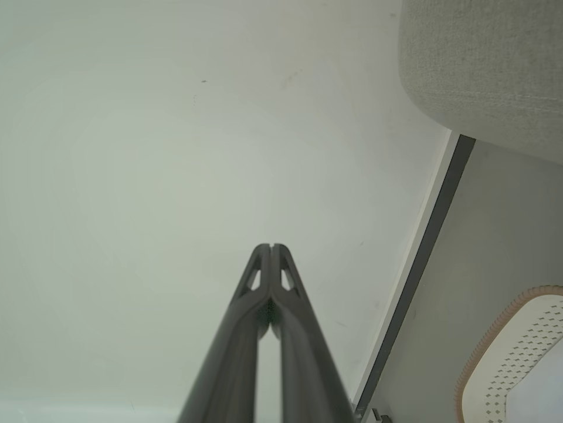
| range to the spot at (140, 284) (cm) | 74 |
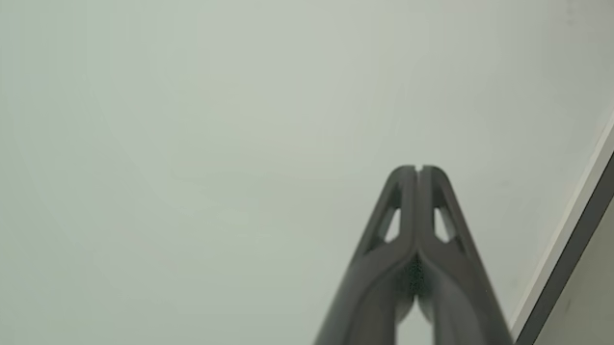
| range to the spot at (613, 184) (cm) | 70 |
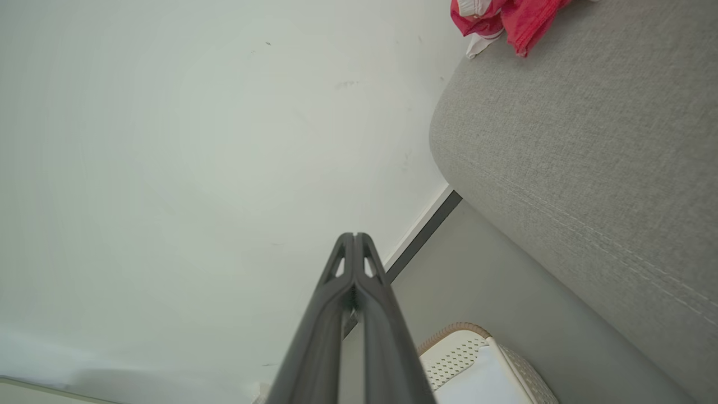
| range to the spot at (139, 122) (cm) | 55 |
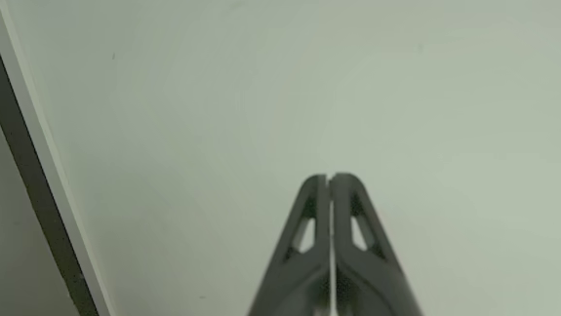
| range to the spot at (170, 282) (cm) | 91 |
